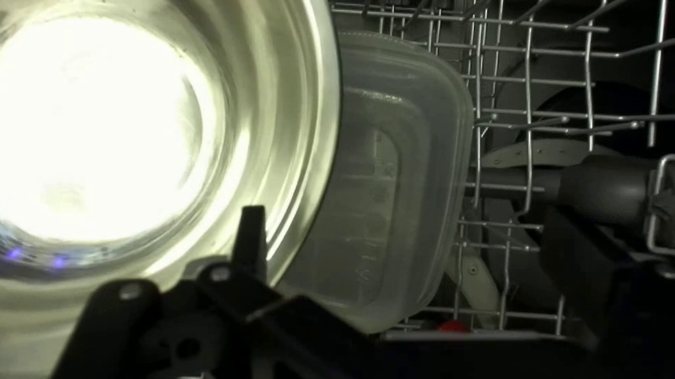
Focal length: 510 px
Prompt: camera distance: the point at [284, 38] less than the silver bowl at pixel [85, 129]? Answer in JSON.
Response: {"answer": true}

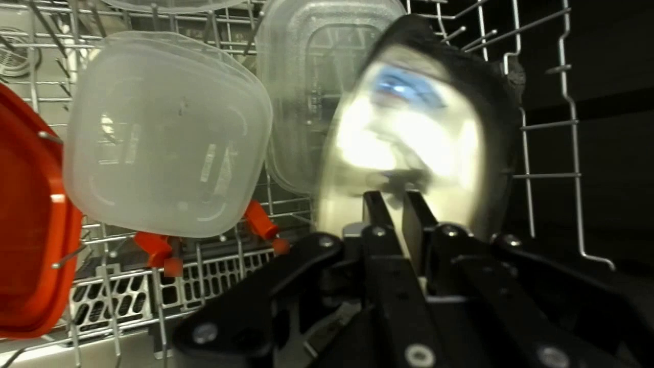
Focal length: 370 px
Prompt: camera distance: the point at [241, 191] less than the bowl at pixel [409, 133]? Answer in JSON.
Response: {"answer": false}

